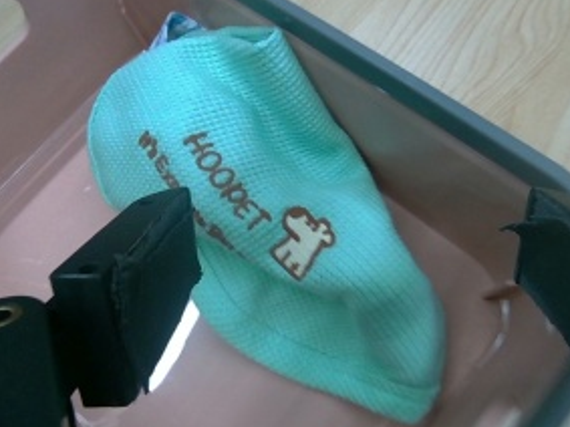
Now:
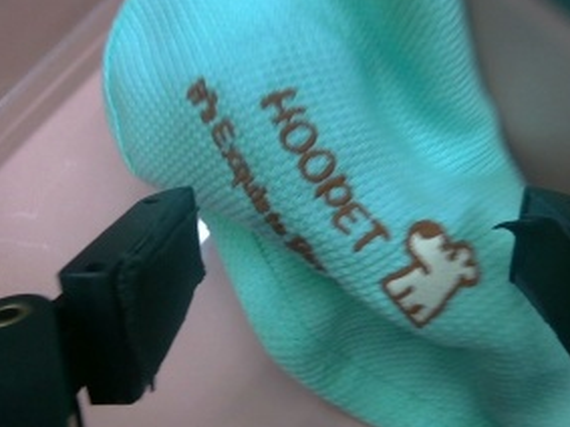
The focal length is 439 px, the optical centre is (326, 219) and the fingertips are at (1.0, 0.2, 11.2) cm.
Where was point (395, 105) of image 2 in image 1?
[284, 140]
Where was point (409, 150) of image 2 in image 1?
[292, 167]
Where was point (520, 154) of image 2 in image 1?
[372, 163]
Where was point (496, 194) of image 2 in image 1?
[353, 189]
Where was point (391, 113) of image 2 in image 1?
[281, 146]
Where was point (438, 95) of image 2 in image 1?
[303, 129]
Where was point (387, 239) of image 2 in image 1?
[269, 220]
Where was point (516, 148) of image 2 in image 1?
[369, 160]
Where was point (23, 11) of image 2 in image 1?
[32, 107]
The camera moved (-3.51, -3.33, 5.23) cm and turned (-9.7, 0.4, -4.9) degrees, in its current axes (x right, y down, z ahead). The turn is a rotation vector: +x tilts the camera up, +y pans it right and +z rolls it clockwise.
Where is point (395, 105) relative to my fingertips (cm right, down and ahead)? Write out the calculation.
Same point in image 1: (284, 140)
Lens distortion: small
With the camera's turn undone = (284, 140) rotated by (9.7, -0.4, 4.9) degrees = (289, 56)
Disparity in x = 289 - 395 = -106 px
Pixels from centre = 289 - 326 = -37 px
Depth = (focal length * move right - pixels from centre * move ahead) / disparity = (439 * (-3.51) - (-37) * 5.23) / (-106) = (-1540.89 - (-193.51)) / (-106) = -1347.38 / (-106) = 12.7 cm
Right of the camera = (x - centre x) * depth / focal length = (395 - 326) * 12.7 / 439 = 2.0 cm
Down from the camera = (y - centre y) * depth / focal length = (105 - 219) * 12.7 / 439 = -3.3 cm
Offset = (right, down, depth) - fingertips = (2.0, -3.3, 12.7) - (1.0, 0.2, 11.2) = (1.0, -3.5, 1.5) cm
Between the fingers? no
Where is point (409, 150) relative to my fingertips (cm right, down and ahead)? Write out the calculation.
Same point in image 1: (292, 167)
Lens distortion: small
With the camera's turn undone = (292, 167) rotated by (9.7, -0.4, 4.9) degrees = (296, 86)
Disparity in x = 296 - 409 = -113 px
Pixels from centre = 296 - 326 = -30 px
Depth = (focal length * move right - pixels from centre * move ahead) / disparity = (439 * (-3.51) - (-30) * 5.23) / (-113) = (-1540.89 - (-156.9)) / (-113) = -1383.99 / (-113) = 12.2 cm
Right of the camera = (x - centre x) * depth / focal length = (409 - 326) * 12.2 / 439 = 2.3 cm
Down from the camera = (y - centre y) * depth / focal length = (150 - 219) * 12.2 / 439 = -1.9 cm
Offset = (right, down, depth) - fingertips = (2.3, -1.9, 12.2) - (1.0, 0.2, 11.2) = (1.3, -2.1, 1.0) cm
Between the fingers? no
